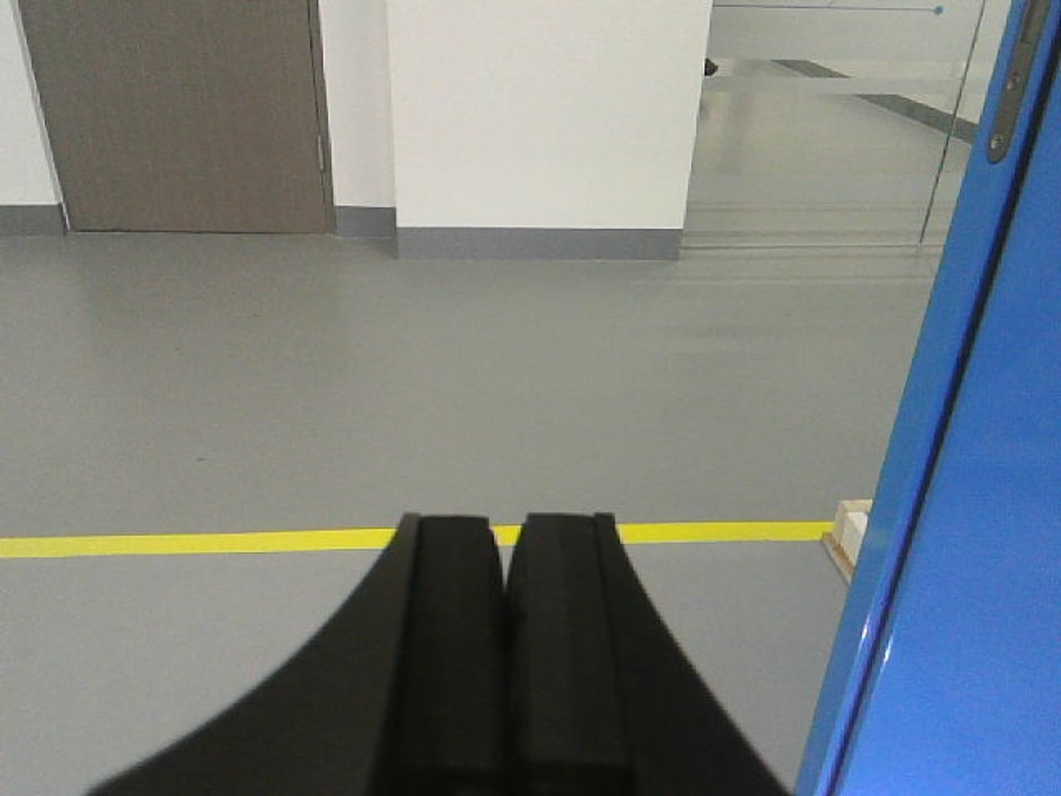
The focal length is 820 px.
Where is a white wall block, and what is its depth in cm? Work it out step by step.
Position in the image: (546, 116)
Edges: (393, 129), (695, 129)
Size in pixels = 695 - 393 = 302 px
Real size: about 96.1 cm
Distance from the camera = focal length * real size / size in pixels = 820 * 96.1 / 302 = 260.9 cm
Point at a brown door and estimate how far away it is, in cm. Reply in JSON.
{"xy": [183, 108], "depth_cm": 278.9}
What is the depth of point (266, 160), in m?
2.871
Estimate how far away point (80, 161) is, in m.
2.855
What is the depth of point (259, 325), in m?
2.304
